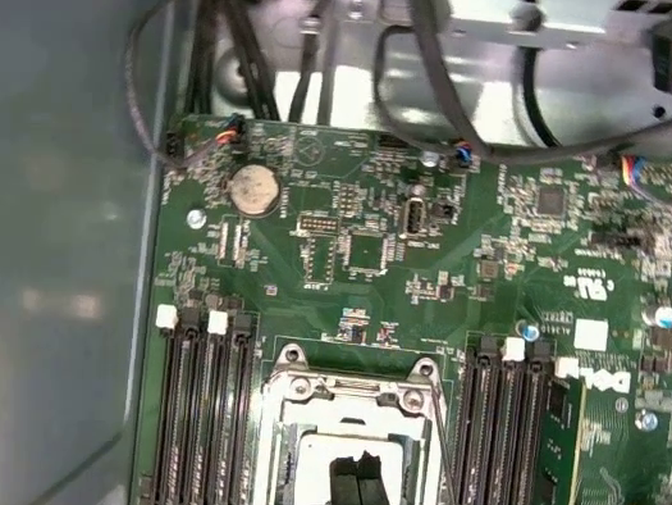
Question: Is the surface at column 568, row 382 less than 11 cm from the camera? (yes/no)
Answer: No

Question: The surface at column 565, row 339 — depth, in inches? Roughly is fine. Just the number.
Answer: 8

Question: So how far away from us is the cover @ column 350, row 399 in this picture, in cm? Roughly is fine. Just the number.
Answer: 20

